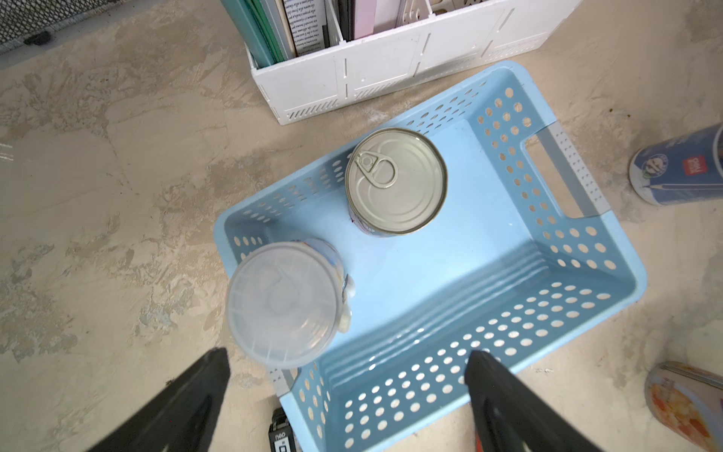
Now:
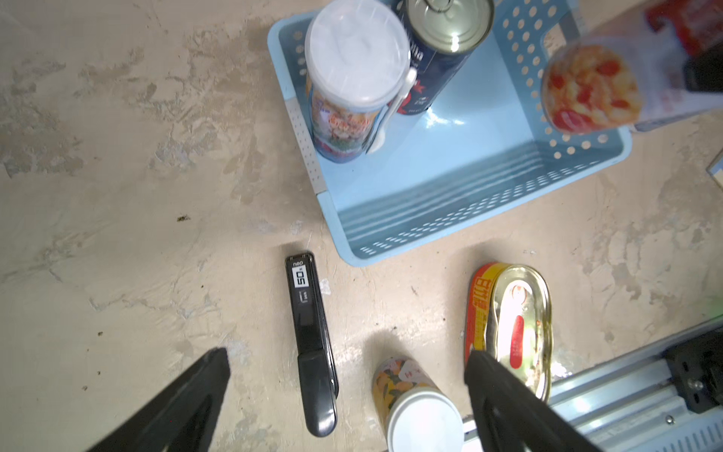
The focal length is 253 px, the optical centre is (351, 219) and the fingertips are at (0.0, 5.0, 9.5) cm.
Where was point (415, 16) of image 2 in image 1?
[357, 196]
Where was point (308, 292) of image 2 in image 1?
out of view
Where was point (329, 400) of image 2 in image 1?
out of view
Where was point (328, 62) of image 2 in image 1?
[252, 326]
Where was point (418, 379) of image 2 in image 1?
out of view
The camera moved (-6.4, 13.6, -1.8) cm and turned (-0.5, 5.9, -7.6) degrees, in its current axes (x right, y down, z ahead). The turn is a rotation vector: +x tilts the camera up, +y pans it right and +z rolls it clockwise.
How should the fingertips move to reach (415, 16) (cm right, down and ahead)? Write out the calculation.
Same point in image 1: (357, 196)
Lens distortion: small
Corrected for the turn = (357, 196) rotated by (0.5, -5.9, 7.6) degrees = (334, 193)
Disparity in y = 193 − 16 = 177 px
Pixels from centre = 193 − 219 = -26 px
Depth = (focal length × move down − pixels from centre × move ahead) ÷ disparity = (253 × 13.6 − (-26) × (-1.8)) ÷ 177 = (3440.8 − 46.8) ÷ 177 = 3394 ÷ 177 = 19.2 cm
Right of the camera ≈ 4.9 cm
Down from the camera ≈ -14.5 cm
Offset = (right, down, depth) − fingertips = (4.9, -14.5, 19.2) − (0.0, 5.0, 9.5) = (4.9, -19.5, 9.7) cm
Between the fingers? no
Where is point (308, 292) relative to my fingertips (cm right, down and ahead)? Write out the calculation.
Same point in image 1: out of view, so can't triangulate
Estimated depth ≈ 24.1 cm
Right of the camera ≈ -4.1 cm
Down from the camera ≈ 6.5 cm
Offset = (right, down, depth) − fingertips = (-4.1, 6.5, 24.1) − (0.0, 5.0, 9.5) = (-4.1, 1.5, 14.6) cm
Between the fingers? no
